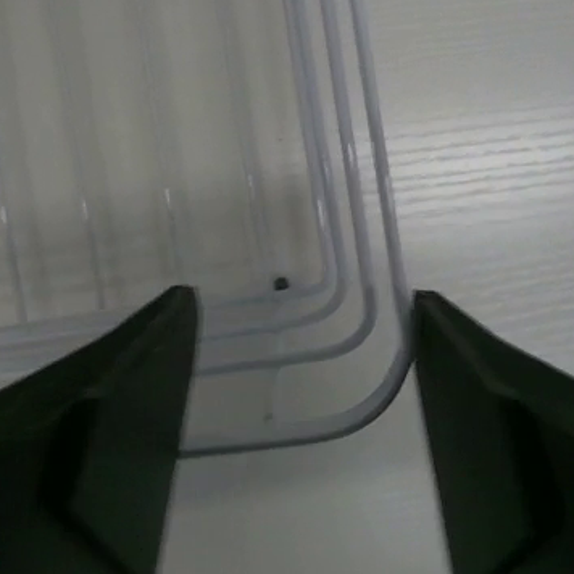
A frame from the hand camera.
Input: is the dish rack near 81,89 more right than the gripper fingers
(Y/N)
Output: N
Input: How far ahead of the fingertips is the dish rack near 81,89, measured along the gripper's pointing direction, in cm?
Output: around 11.7 cm
